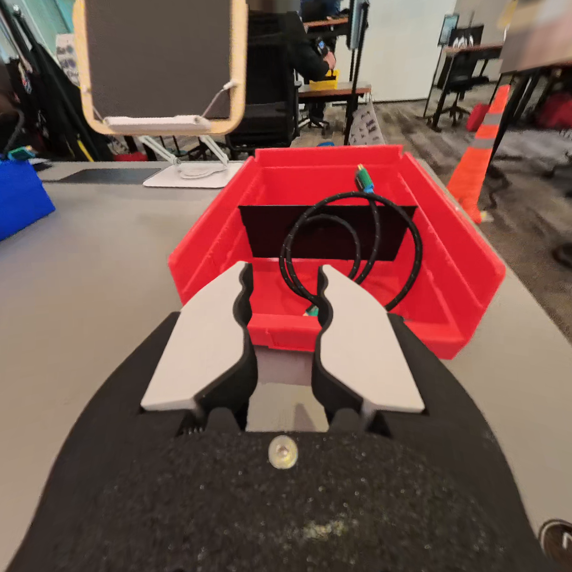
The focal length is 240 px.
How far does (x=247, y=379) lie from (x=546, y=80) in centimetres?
584.1

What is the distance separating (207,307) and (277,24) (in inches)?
72.69

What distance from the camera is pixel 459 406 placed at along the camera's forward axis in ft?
0.20

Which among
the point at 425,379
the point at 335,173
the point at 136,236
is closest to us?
the point at 425,379

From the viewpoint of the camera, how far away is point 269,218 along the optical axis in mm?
281

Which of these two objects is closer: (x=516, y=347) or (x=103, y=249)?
(x=516, y=347)

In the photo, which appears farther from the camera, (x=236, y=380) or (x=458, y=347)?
(x=458, y=347)

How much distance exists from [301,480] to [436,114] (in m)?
4.69

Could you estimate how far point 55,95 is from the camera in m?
1.12

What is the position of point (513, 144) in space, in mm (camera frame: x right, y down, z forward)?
(2625, -1632, 2770)

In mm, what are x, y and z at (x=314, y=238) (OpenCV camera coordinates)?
(35, -59, 295)

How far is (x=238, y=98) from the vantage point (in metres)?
0.42

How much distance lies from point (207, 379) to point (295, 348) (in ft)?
0.44

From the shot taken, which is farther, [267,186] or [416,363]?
[267,186]

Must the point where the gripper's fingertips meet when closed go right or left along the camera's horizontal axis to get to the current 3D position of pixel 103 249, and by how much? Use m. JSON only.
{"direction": "left", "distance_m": 0.287}

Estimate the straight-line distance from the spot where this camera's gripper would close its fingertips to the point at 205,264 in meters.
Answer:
0.10

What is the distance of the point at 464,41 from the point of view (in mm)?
3171

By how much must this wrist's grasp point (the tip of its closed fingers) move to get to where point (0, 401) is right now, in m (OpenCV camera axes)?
(-0.246, 0.110, 0.064)

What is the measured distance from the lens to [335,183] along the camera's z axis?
0.38 m

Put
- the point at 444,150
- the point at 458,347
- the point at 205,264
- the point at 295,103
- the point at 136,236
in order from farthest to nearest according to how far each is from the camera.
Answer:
the point at 444,150, the point at 295,103, the point at 136,236, the point at 205,264, the point at 458,347

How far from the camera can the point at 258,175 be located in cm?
36.0

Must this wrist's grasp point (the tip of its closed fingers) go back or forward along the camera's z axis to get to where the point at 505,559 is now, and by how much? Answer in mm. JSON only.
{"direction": "back", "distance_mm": 105}

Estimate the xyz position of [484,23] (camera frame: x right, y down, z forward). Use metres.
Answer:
(3.496, -4.637, 4.232)

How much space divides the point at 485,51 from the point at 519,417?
178.12 inches

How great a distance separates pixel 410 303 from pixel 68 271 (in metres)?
0.45

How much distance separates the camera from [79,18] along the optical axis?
0.45 m

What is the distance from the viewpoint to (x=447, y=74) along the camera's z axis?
3402mm
